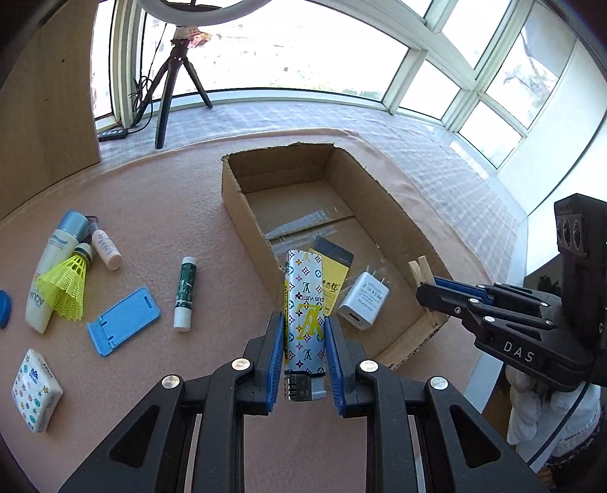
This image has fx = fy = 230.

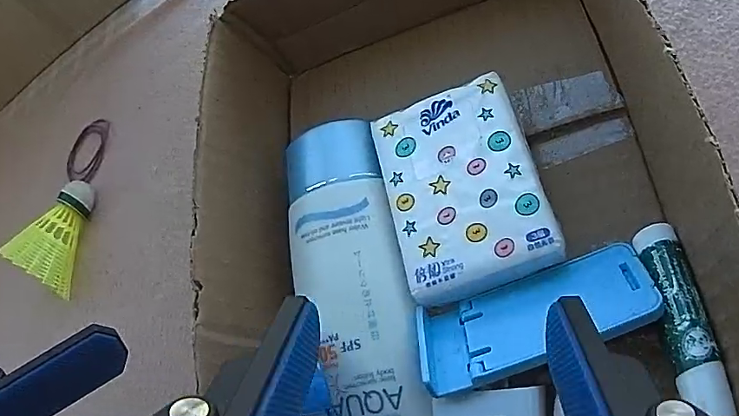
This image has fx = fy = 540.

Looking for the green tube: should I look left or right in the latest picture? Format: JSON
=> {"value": "right"}
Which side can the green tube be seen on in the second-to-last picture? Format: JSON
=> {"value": "left"}
